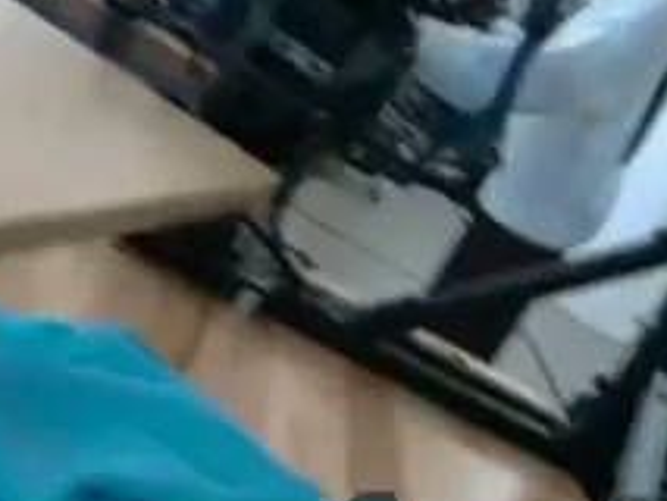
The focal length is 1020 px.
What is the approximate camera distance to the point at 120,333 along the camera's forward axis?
0.495 m

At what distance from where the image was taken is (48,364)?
44.1 centimetres

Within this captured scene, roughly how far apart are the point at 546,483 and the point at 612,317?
0.148 m

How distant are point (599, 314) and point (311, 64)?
346 mm

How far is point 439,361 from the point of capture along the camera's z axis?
83.3cm

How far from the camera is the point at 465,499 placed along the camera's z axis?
656mm

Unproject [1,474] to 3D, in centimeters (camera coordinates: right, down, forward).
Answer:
(-12.2, 8.4, 38.2)

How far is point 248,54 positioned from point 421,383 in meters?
0.324

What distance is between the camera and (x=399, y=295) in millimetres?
810

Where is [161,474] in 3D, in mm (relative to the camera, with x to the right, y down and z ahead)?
(-68, 89, 403)

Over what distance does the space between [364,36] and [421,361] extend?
314 millimetres

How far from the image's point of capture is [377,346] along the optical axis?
79.5 centimetres

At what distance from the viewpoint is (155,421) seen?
44.2cm

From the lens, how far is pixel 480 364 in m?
0.861

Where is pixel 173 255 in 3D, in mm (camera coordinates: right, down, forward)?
(-114, 5, 761)

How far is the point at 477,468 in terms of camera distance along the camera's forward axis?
2.349ft

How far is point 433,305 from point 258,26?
0.300 m
